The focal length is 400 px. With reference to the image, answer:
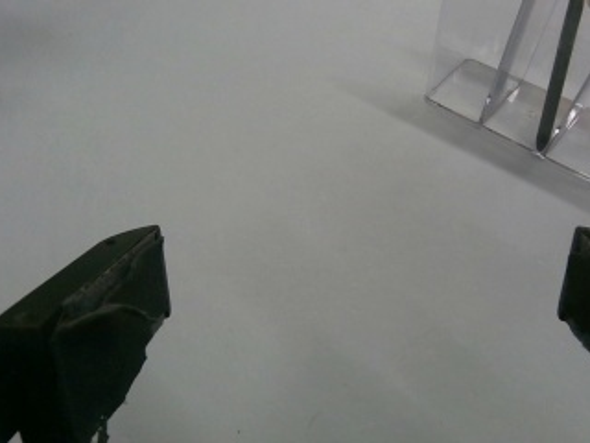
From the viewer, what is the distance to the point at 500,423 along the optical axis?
15.9 cm

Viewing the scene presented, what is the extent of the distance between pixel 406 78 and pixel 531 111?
0.09 metres

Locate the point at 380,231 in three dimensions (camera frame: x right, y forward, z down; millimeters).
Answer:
(47, 214, 5)

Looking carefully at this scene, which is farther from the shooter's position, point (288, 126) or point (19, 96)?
point (19, 96)

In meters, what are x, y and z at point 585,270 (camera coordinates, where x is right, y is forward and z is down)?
(0.058, 0.076, 0.010)

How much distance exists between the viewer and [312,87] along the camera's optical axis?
283mm

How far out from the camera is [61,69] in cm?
32.4

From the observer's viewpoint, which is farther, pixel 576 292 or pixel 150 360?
pixel 150 360

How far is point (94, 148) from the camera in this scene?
27.1 cm

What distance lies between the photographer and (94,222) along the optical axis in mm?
238

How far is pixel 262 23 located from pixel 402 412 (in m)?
0.30

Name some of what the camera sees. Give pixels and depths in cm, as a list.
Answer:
- organiser [561, 102]: 20.3 cm

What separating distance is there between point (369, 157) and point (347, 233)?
55mm

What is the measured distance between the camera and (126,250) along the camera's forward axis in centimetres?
7.8

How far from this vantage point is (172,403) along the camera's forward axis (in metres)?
0.18

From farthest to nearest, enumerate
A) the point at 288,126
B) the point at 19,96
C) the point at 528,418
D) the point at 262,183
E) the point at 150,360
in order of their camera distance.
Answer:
the point at 19,96
the point at 288,126
the point at 262,183
the point at 150,360
the point at 528,418

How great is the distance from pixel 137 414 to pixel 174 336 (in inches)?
1.38

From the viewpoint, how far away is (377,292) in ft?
0.64
